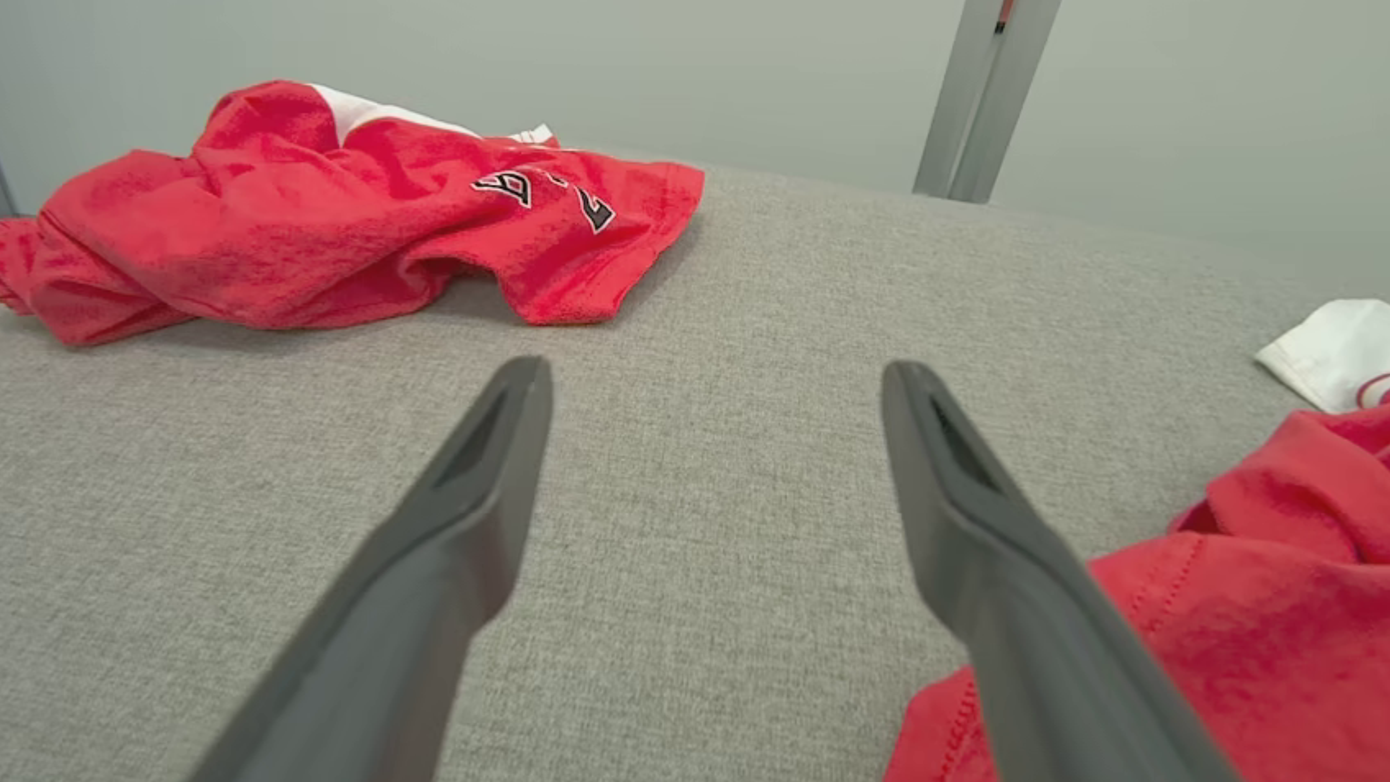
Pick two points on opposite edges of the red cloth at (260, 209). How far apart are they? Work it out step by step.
True span ≈ 26.7 cm
Edge pixels: (0, 220), (700, 191)
Apparent span = √((700 − 0)² + (220 − 191)²) = 701 px
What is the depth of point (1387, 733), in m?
0.155
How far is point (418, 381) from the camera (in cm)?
26.7
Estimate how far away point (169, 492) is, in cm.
22.4
